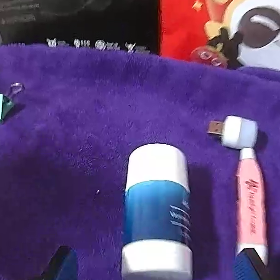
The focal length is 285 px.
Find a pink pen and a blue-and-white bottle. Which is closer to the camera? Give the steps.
Pink pen: at (251, 207), depth ≈ 16.7 cm
Blue-and-white bottle: at (158, 221), depth ≈ 13.9 cm
Depths: 13.9 < 16.7
Closer to the camera: blue-and-white bottle
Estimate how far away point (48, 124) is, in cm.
22.7
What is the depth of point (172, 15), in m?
0.220
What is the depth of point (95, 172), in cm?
19.7
